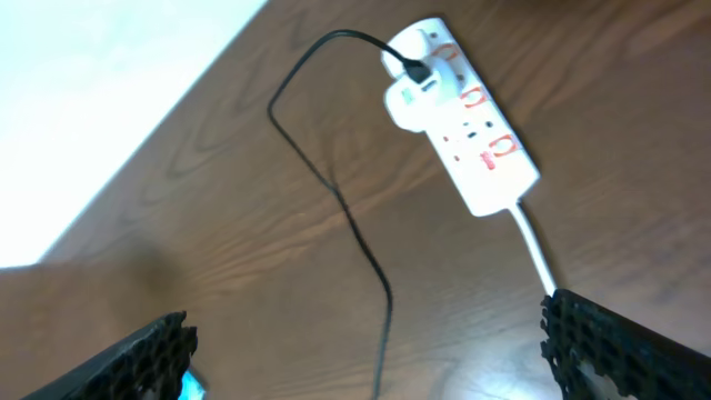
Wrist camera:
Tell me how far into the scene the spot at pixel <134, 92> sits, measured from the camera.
57.8 cm
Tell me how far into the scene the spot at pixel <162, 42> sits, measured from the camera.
51.5 cm
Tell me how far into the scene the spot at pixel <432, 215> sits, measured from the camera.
37.7 cm
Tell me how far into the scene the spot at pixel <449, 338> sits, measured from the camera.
36.5 cm
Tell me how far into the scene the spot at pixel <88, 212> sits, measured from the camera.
80.5 cm
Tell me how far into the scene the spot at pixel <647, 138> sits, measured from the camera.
28.3 cm
